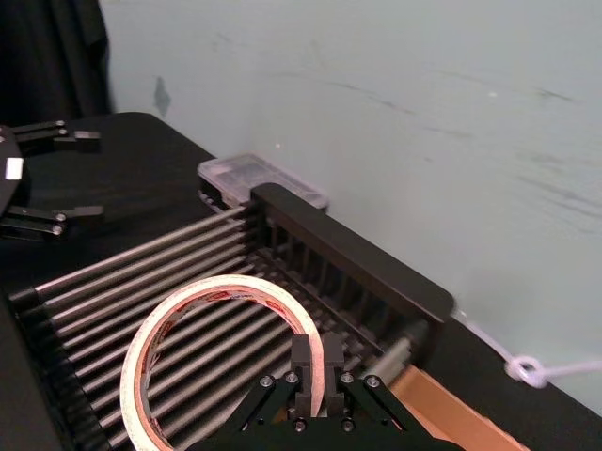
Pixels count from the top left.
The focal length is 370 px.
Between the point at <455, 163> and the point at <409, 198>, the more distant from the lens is the point at <409, 198>.
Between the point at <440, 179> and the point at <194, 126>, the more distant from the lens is the point at <194, 126>.
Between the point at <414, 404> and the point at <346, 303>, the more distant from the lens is the point at <346, 303>.
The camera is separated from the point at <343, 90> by 368 millimeters.
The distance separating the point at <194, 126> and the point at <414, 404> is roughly 551 millimeters.
